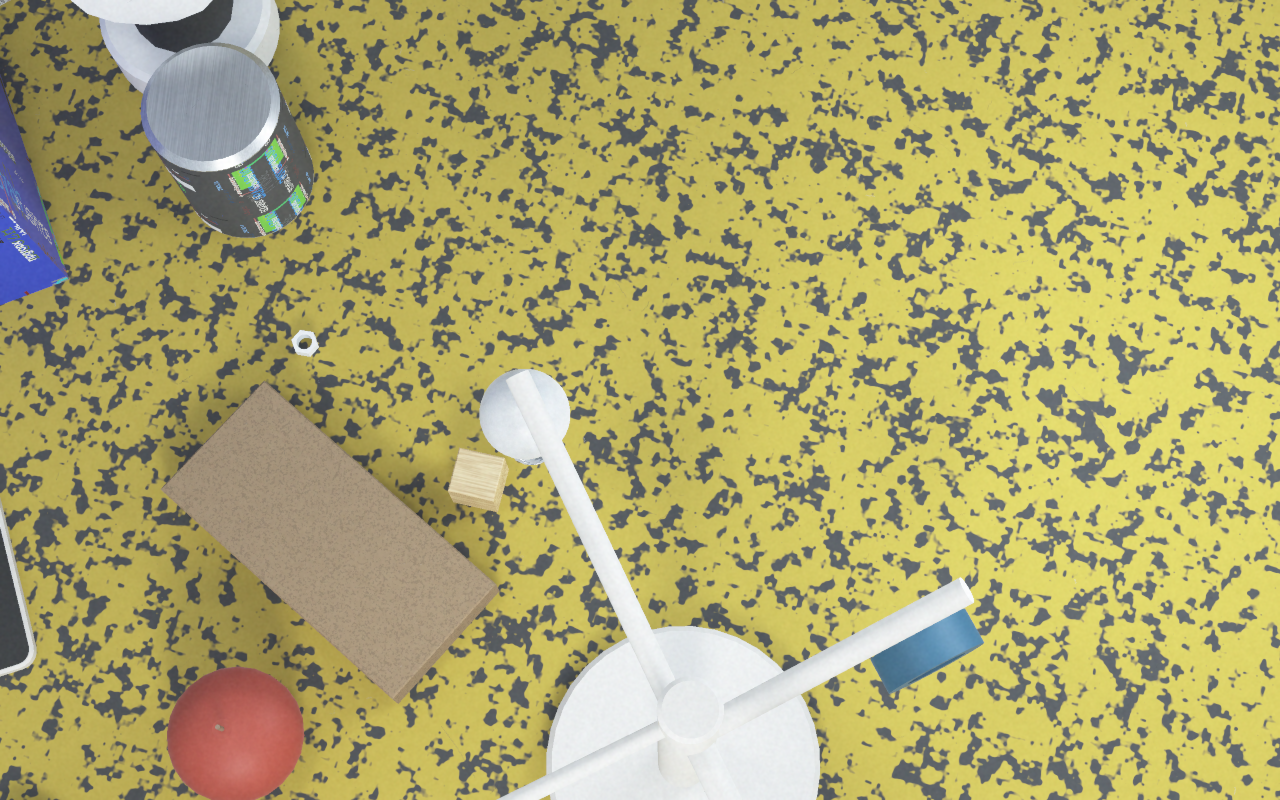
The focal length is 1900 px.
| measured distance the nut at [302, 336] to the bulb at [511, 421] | 244 mm |
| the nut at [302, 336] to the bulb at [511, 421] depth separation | 200 mm |
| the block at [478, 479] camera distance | 1031 mm |
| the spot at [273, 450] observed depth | 1042 mm |
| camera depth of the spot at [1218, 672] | 1029 mm |
